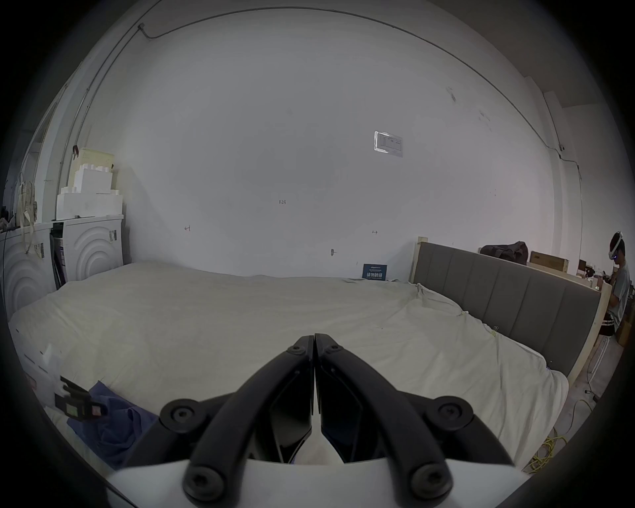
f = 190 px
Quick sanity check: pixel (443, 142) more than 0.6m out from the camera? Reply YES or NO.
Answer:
YES
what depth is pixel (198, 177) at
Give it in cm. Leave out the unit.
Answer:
100.8
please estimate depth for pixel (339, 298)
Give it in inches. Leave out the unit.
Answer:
33.6
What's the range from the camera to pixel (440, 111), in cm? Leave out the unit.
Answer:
107.7
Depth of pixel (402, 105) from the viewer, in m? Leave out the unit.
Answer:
1.051
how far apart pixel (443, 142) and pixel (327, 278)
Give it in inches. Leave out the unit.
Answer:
56.7
